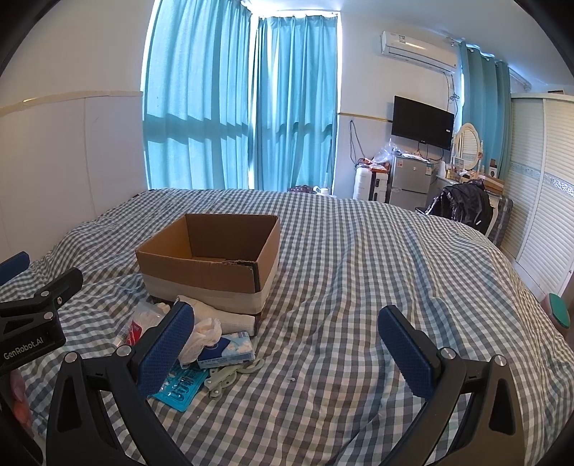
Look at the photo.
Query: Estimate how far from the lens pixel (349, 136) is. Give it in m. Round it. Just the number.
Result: 2.1
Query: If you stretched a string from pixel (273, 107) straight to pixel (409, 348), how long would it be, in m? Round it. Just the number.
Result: 2.6
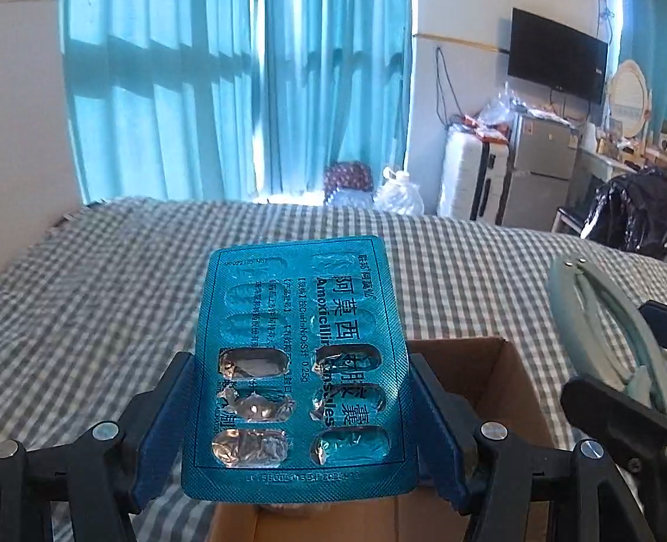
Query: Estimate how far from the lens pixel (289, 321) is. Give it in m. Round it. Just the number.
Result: 0.1
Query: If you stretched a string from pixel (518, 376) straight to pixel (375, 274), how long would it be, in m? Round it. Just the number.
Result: 0.2
